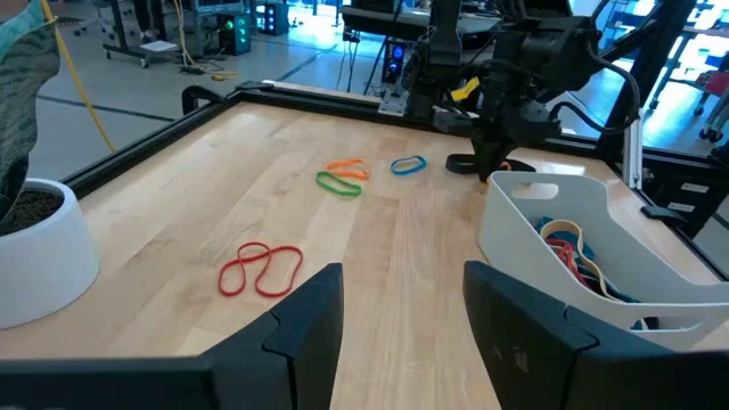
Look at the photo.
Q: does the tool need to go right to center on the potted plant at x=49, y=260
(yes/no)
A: No
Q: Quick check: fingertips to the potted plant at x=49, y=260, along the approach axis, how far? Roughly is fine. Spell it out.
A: Fourteen centimetres
